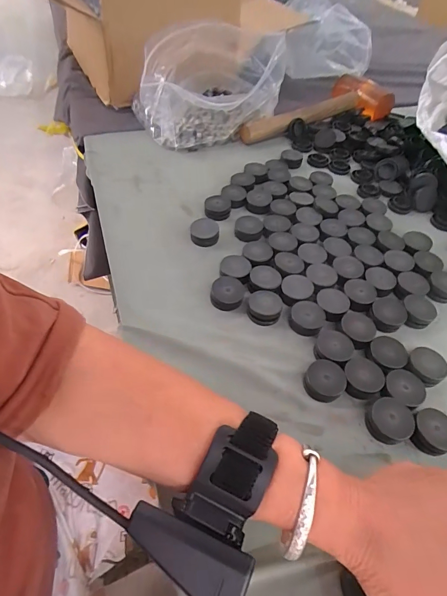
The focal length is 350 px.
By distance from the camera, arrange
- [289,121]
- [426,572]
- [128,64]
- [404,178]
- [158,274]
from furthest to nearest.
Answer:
1. [128,64]
2. [289,121]
3. [404,178]
4. [158,274]
5. [426,572]

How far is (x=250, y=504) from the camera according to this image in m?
0.181

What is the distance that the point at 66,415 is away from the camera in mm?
196

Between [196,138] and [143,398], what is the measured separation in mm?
478

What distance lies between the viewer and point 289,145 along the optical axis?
0.575 m

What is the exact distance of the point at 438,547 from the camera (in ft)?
0.535

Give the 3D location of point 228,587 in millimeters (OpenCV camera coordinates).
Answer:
(3, 142, 174)

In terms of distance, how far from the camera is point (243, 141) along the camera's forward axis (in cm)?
57.8

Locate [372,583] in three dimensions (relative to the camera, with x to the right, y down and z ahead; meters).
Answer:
(0.070, 0.134, 0.166)

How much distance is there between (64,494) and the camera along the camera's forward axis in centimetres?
32.9

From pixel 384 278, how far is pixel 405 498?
24.9cm

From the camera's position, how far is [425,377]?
1.025 feet

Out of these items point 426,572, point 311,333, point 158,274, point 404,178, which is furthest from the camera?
point 404,178

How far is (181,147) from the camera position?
55.4 centimetres

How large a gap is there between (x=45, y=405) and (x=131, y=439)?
2.04 inches

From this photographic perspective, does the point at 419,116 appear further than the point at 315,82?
No

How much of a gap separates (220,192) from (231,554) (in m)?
0.388

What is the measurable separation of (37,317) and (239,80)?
1.918ft

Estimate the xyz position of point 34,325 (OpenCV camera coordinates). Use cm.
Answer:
(-10.2, 1.5, 19.2)

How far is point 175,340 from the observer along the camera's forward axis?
1.074 feet

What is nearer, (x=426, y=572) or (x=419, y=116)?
(x=426, y=572)

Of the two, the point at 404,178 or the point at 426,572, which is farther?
the point at 404,178

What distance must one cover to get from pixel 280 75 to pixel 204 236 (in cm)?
32.3
